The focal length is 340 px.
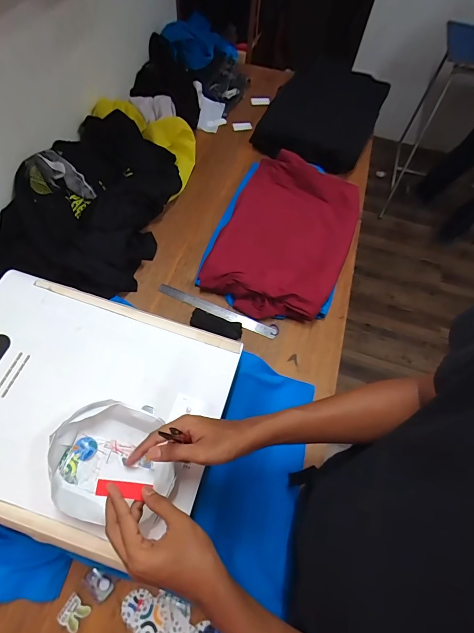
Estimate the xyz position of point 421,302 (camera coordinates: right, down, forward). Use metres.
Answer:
(0.990, -0.063, 1.921)

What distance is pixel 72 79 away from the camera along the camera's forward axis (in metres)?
0.98

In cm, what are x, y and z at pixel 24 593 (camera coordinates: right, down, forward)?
(-35.6, 46.3, 50.9)

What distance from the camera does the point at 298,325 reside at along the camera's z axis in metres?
0.87

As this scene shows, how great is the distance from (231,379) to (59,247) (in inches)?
21.17

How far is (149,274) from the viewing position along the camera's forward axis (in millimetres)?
914

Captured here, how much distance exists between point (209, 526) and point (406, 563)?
14.84 inches

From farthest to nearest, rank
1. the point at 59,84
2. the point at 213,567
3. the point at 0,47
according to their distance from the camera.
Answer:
the point at 59,84 → the point at 0,47 → the point at 213,567

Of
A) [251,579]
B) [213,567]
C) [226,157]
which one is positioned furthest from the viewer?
[226,157]

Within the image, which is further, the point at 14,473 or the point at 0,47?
the point at 0,47

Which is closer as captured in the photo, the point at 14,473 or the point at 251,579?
the point at 14,473

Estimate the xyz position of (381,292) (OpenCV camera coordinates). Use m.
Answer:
(0.770, -0.115, 1.902)

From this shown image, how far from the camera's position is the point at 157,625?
523 mm

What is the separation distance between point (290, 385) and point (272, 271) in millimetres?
311

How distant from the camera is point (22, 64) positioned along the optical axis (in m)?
0.90

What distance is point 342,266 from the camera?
0.97m

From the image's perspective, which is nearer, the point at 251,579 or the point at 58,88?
the point at 251,579

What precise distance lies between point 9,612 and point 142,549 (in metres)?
0.43

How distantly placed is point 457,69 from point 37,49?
1.97 m

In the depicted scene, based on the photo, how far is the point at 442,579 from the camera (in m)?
0.30

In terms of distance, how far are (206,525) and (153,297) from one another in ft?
1.77

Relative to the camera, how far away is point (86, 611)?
1.701ft

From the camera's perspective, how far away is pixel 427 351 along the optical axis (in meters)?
1.80
